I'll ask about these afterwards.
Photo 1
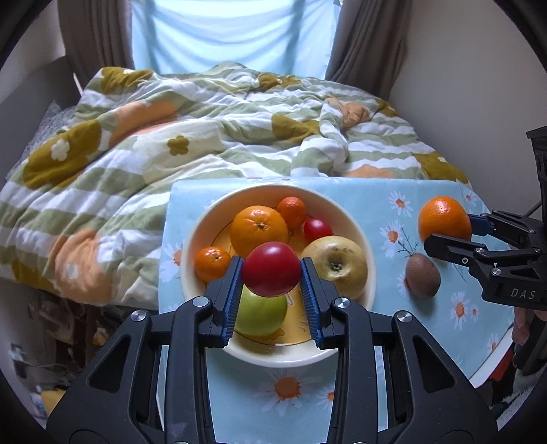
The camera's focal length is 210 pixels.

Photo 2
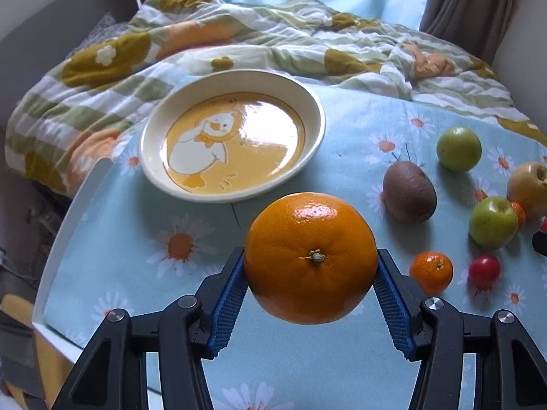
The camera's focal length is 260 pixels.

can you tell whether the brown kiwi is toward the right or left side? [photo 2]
Right.
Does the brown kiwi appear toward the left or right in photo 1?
Right.
